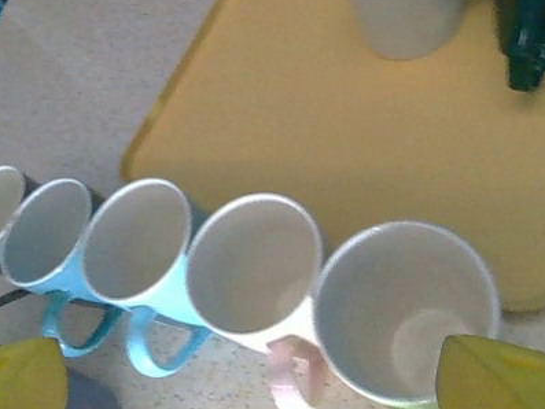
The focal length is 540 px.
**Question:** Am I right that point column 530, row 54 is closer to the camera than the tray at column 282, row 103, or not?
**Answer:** yes

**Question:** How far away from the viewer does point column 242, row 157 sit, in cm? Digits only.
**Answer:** 45.8

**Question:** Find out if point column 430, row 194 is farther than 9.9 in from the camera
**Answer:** yes

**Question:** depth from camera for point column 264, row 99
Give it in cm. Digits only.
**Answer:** 47.8

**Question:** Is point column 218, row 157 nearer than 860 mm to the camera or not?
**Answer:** yes

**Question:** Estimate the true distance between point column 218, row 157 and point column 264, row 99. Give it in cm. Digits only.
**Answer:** 6.7

